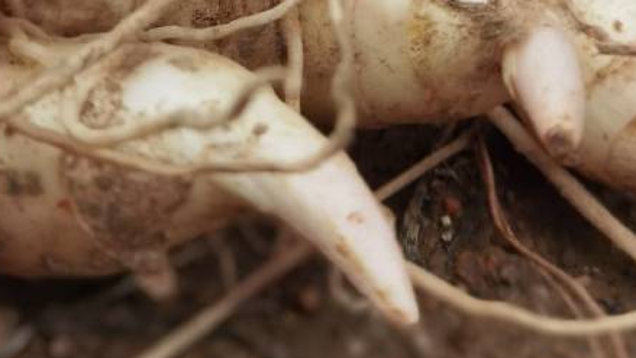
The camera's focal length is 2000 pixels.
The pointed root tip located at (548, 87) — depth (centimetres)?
22 cm.

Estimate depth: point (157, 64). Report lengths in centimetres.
23 cm.

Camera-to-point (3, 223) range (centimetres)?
23 cm.

